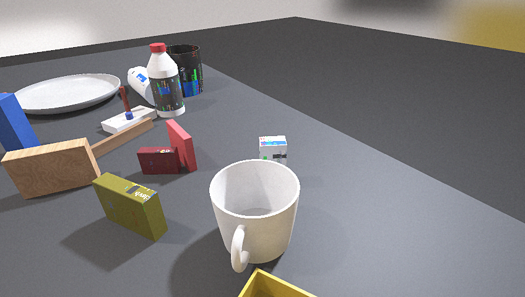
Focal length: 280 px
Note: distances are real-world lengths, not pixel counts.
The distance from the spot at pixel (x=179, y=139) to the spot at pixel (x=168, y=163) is 41 mm.
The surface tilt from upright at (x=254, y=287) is 0°.
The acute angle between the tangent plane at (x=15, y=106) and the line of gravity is 0°.
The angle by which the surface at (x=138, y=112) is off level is 0°.
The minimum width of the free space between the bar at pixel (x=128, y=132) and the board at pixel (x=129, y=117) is 20 mm.
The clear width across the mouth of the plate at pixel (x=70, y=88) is 240 mm.
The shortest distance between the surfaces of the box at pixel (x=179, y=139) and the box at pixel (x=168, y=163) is 6 mm.
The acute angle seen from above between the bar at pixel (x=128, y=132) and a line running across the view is 61°.
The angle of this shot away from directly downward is 57°.
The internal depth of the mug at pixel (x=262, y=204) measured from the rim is 73 mm.
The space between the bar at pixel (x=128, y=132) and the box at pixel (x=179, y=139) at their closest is 104 mm.
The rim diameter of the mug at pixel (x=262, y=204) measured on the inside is 93 mm.
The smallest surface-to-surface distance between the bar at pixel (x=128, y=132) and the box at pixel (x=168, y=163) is 103 mm.
